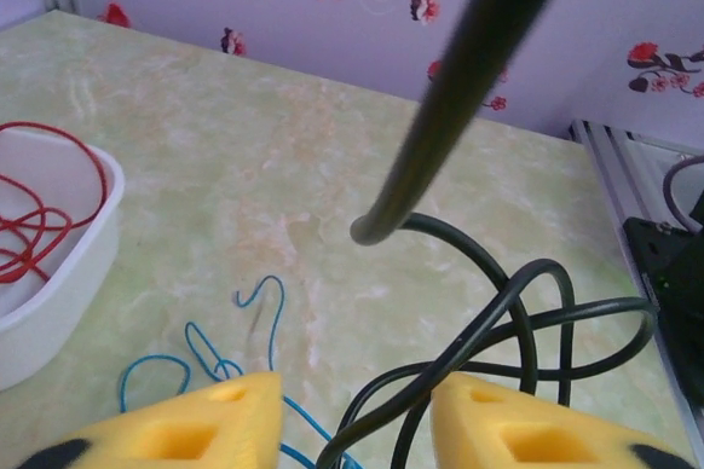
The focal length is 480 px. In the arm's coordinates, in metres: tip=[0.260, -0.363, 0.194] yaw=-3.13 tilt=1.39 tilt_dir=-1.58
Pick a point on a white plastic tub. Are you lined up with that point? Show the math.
White plastic tub: at (18, 323)
Where the gripper would land if it went straight down: below the image
Offset right in the image ≈ -0.140 m
Offset up in the image ≈ 0.077 m
Image right, in the arm's axes = (cos(yaw), sin(yaw)) = (cos(-3.13), sin(-3.13)) = (-1.000, -0.012)
Image up, in the arm's axes = (-sin(yaw), cos(yaw)) = (0.012, -1.000)
Move = offset right × image right + offset up × image up = -0.140 × (-1.000, -0.012) + 0.077 × (0.012, -1.000) = (0.141, -0.075) m
New position = tip + move = (0.260, -0.363) + (0.141, -0.075) = (0.401, -0.438) m
Length of the move = √(0.141² + (-0.075)²) = 0.160 m
Lined up (within 0.02 m)? 0.160 ≥ 0.02, so no
